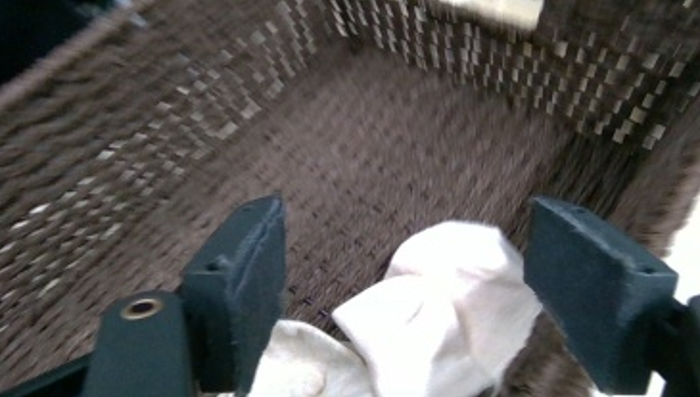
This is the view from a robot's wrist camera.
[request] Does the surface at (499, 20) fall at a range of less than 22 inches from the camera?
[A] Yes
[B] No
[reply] [A] Yes
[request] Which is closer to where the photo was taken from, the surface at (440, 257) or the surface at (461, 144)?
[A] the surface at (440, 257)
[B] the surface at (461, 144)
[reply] [A] the surface at (440, 257)
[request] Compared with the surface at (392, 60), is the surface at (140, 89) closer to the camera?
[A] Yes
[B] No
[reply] [A] Yes
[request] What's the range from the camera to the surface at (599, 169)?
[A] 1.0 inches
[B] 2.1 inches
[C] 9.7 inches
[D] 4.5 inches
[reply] [C] 9.7 inches
